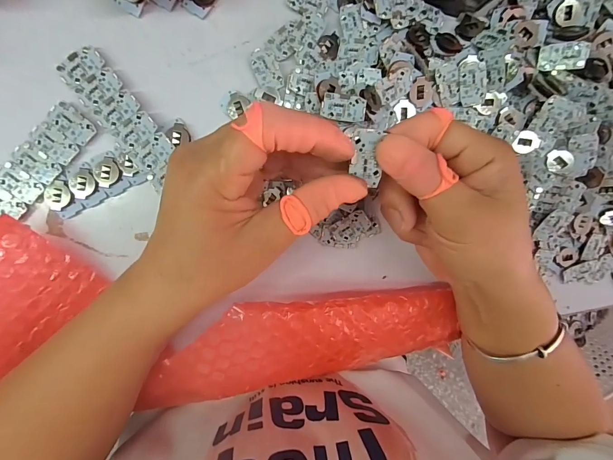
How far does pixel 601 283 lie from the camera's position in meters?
0.295

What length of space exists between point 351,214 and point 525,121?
158mm

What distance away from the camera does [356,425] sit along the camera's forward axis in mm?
227

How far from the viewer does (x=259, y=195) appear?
0.623 ft

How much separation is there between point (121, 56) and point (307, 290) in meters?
0.216

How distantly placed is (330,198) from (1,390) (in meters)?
0.229

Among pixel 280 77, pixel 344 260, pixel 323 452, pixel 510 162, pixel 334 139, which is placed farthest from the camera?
pixel 344 260

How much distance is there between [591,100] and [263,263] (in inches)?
10.88

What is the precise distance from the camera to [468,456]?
0.781ft

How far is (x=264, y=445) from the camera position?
0.684 ft

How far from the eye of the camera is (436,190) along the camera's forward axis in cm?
16.1

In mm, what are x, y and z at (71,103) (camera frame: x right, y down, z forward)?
(-161, -87, 225)

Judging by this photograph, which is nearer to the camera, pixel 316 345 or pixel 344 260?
pixel 316 345

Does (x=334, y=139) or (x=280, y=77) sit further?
(x=280, y=77)

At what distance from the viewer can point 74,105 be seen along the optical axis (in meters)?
0.225

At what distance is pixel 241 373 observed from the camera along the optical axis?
206 mm

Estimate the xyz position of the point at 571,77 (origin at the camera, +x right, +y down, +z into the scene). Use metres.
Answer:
(0.199, -0.115, 0.247)

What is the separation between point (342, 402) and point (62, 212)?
0.807 feet

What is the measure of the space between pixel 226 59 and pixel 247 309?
0.581 feet

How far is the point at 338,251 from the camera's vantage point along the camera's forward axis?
0.266m

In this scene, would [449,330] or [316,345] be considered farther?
[449,330]

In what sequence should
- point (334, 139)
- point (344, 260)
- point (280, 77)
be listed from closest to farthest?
point (334, 139), point (280, 77), point (344, 260)

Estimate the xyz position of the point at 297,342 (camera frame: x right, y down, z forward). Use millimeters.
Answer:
(-6, 72, 209)
